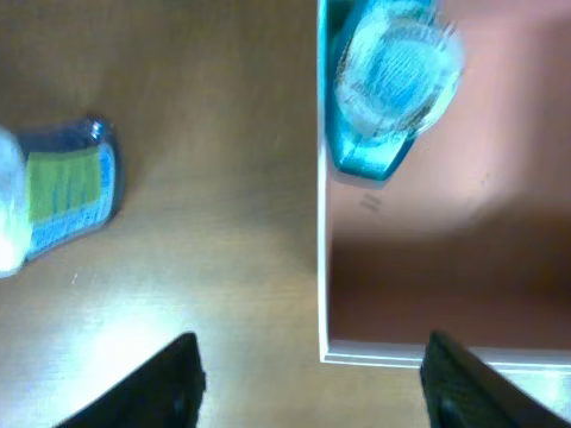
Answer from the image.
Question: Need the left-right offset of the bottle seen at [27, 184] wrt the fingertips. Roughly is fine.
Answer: left 15 cm

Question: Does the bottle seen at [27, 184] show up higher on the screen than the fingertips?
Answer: yes

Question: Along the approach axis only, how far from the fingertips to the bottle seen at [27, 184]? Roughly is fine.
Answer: 12 cm

